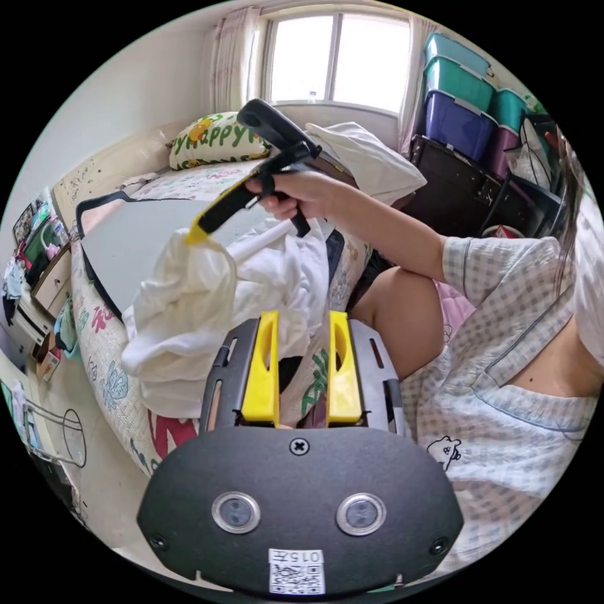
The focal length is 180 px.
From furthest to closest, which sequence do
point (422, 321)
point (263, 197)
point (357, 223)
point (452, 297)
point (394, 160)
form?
point (452, 297)
point (394, 160)
point (422, 321)
point (357, 223)
point (263, 197)

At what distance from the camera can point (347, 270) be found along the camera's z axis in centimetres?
44.8

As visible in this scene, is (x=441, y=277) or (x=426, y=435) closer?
(x=426, y=435)

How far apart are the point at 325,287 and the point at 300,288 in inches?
1.85

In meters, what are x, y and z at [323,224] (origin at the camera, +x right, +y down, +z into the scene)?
(0.056, -0.231, 0.459)

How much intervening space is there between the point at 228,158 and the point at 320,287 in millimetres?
1700

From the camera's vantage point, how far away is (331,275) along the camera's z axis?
351 millimetres

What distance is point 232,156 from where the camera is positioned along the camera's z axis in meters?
1.146

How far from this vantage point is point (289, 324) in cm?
27.5

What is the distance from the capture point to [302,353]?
0.264 m

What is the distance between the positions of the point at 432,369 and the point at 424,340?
78mm

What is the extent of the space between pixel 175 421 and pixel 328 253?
0.416 metres

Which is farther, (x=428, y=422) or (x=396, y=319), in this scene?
(x=396, y=319)

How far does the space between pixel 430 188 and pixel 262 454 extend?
132.0 cm

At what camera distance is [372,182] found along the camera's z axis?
46.8cm

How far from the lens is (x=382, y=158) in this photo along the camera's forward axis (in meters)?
0.436

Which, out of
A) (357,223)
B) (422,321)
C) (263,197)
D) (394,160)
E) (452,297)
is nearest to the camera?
(263,197)

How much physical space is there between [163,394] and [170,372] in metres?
0.037

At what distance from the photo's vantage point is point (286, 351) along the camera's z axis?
25.2cm

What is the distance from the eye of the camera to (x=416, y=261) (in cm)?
28.6

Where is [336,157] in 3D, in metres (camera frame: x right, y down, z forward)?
(0.110, -0.503, 0.460)

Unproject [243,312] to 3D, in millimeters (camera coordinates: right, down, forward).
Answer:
(-98, 7, 276)

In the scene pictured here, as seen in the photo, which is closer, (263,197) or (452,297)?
(263,197)
